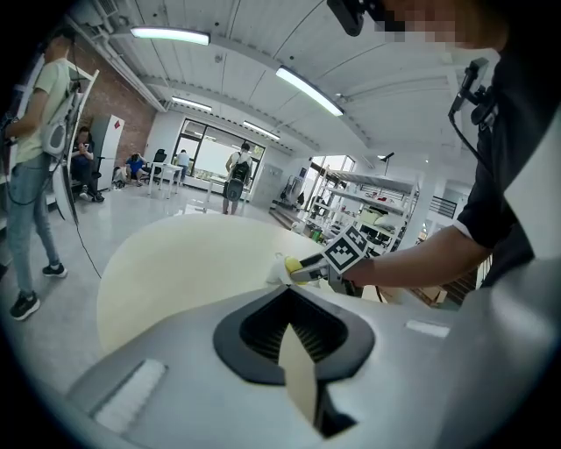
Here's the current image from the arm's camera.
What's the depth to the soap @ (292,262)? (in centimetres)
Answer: 39 cm.
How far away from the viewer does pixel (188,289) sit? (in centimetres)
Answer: 24 cm.
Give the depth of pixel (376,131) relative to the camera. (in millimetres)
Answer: 2111 mm.
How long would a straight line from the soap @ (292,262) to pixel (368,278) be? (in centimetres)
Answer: 21 cm.
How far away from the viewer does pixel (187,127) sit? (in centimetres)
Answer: 372 cm.
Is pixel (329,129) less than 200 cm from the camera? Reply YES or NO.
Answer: NO.
